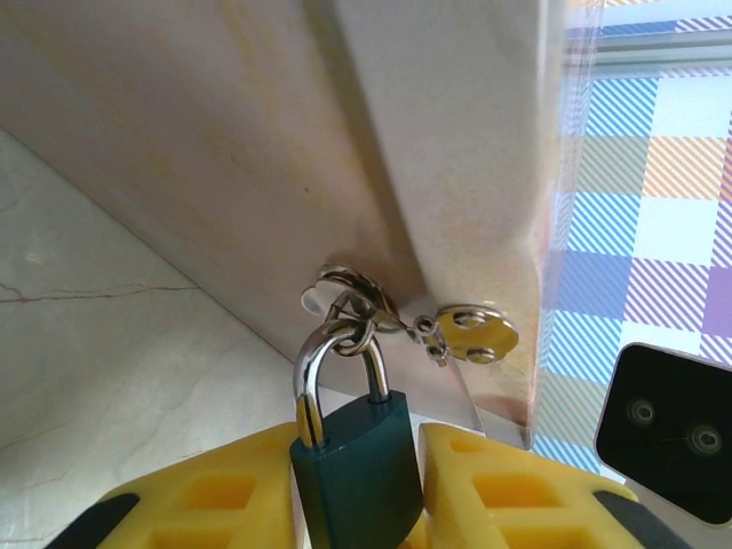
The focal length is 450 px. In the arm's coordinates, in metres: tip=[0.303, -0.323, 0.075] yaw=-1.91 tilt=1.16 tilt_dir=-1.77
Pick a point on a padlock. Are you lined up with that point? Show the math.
Padlock: at (357, 452)
Going straight down, the gripper lands at: (160, 387)
Gap right in the image ~ -0.013 m (measured in the arm's xy plane; from this camera angle, the point appears right of the landing spot)
Gap up in the image ~ 0.011 m (measured in the arm's xy plane; from this camera angle, the point appears below the landing spot)
Image right, in the arm's axes = (cos(yaw), sin(yaw)) = (cos(-1.91), sin(-1.91)) = (-0.333, -0.943)
Image up, in the arm's axes = (-sin(yaw), cos(yaw)) = (0.943, -0.333)
Move = gap right * image right + gap up * image up = -0.013 * (-0.333, -0.943) + 0.011 * (0.943, -0.333) = (0.015, 0.009) m
New position = tip + move = (0.303, -0.323) + (0.015, 0.009) = (0.318, -0.314) m
Length of the move = sqrt(0.015**2 + 0.009**2) = 0.017 m
Lined up (within 0.02 m)? 0.017 < 0.02, so yes
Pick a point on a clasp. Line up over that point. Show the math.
Clasp: at (349, 295)
Going straight down, the gripper lands at: (160, 387)
Gap right in the image ~ 0.001 m
Gap up in the image ~ 0.033 m
Image right, in the arm's axes = (cos(yaw), sin(yaw)) = (cos(-1.91), sin(-1.91)) = (-0.333, -0.943)
Image up, in the arm's axes = (-sin(yaw), cos(yaw)) = (0.943, -0.333)
Move = gap right * image right + gap up * image up = 0.001 * (-0.333, -0.943) + 0.033 * (0.943, -0.333) = (0.031, -0.012) m
New position = tip + move = (0.303, -0.323) + (0.031, -0.012) = (0.334, -0.335) m
Length of the move = sqrt(0.031**2 + (-0.012)**2) = 0.033 m
Lined up to begin with (within 0.02 m)? 0.033 >= 0.02, so no
